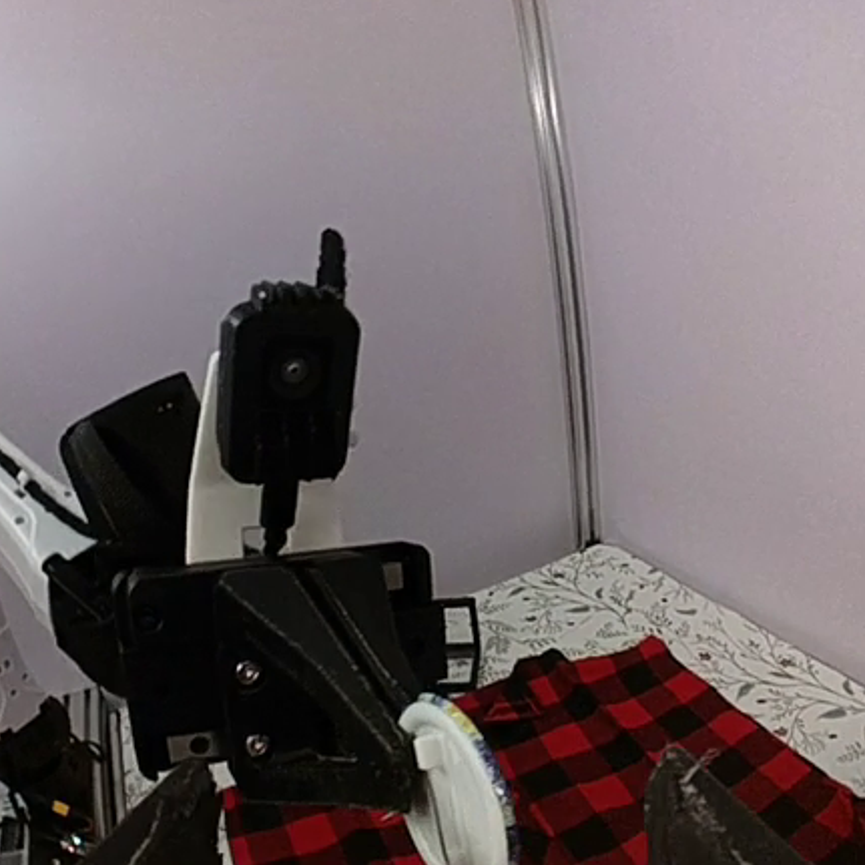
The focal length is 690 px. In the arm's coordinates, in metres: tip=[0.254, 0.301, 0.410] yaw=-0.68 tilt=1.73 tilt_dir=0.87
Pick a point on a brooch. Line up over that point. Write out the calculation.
Brooch: pixel (464, 801)
Going straight down, the gripper lands at: (449, 862)
Gap right in the picture ≈ 0.003 m
Gap up in the picture ≈ 0.005 m
Picture right, in the arm's axes = (cos(yaw), sin(yaw)) = (cos(-0.68), sin(-0.68)) = (0.778, -0.629)
Picture up, in the arm's axes = (-sin(yaw), cos(yaw)) = (0.629, 0.778)
Move = gap right × picture right + gap up × picture up = 0.003 × (0.778, -0.629) + 0.005 × (0.629, 0.778) = (0.005, 0.002) m
Target = tip + move = (0.254, 0.301) + (0.005, 0.002) = (0.259, 0.303) m
Distance to move = √(0.005² + 0.002²) = 0.005 m
Lined up to begin with (within 0.02 m)? 0.005 < 0.02, so yes
